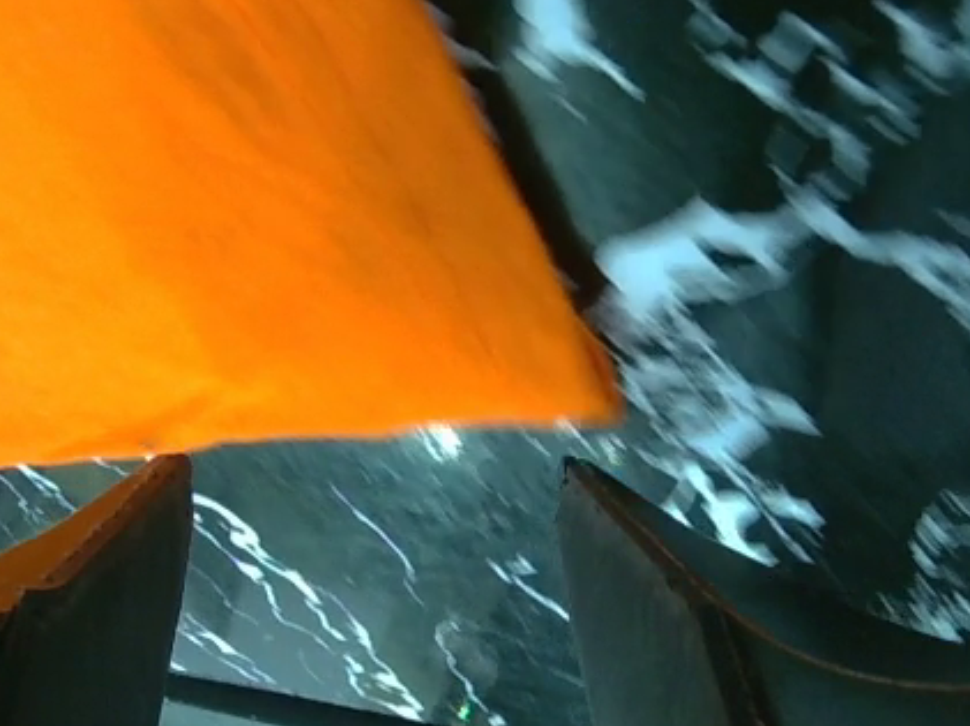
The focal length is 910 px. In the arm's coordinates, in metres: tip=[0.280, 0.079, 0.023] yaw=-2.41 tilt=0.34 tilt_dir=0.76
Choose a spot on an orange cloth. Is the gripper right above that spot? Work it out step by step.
Orange cloth: pixel (58, 137)
Where the gripper would land: (395, 414)
Gap right in the picture ≈ -0.051 m
Gap up in the picture ≈ 0.048 m
Picture right, in the arm's axes = (cos(yaw), sin(yaw)) = (cos(-2.41), sin(-2.41)) = (-0.744, -0.668)
Picture up, in the arm's axes = (-sin(yaw), cos(yaw)) = (0.668, -0.744)
Move = gap right · picture right + gap up · picture up = -0.051 · (-0.744, -0.668) + 0.048 · (0.668, -0.744) = (0.070, -0.002) m
Target = tip + move = (0.280, 0.079) + (0.070, -0.002) = (0.350, 0.077) m
Distance to move = √(0.070² + (-0.002)²) = 0.070 m
Lined up (within 0.02 m)? 0.070 ≥ 0.02, so no
